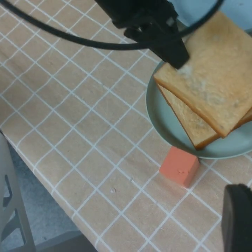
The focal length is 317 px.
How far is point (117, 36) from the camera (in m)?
0.519
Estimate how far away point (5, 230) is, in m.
0.546
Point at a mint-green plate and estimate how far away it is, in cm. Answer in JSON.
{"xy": [246, 140], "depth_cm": 40.2}
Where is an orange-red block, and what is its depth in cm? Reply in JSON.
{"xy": [179, 169], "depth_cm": 37.5}
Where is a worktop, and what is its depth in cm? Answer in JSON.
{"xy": [71, 140], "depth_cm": 46.3}
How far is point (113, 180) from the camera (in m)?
0.425
